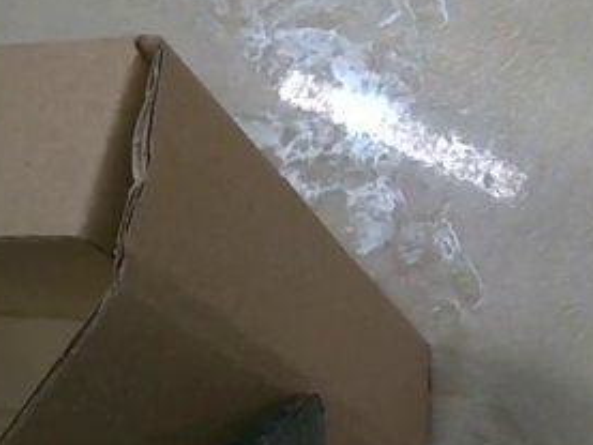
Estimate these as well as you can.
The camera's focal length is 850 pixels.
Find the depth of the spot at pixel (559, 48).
22.1 centimetres
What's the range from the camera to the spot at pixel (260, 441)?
11.6 centimetres
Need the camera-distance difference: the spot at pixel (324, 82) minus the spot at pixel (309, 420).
11.5 centimetres
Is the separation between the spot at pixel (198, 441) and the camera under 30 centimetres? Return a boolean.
true
